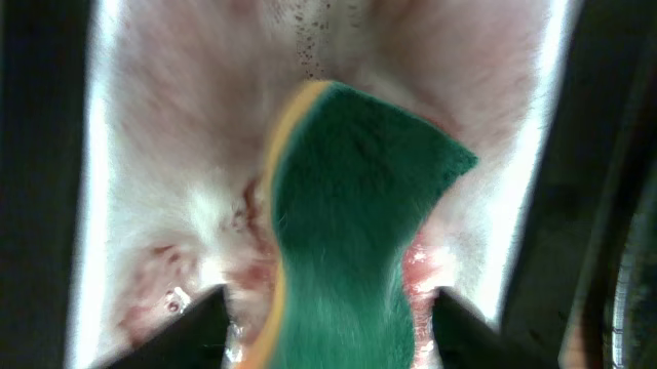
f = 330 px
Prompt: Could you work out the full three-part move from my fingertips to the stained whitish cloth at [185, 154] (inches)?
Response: left by 2.1 in, up by 1.1 in, forward by 1.8 in

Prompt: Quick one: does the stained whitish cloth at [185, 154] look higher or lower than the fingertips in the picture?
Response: higher

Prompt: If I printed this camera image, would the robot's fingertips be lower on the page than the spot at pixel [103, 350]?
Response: no

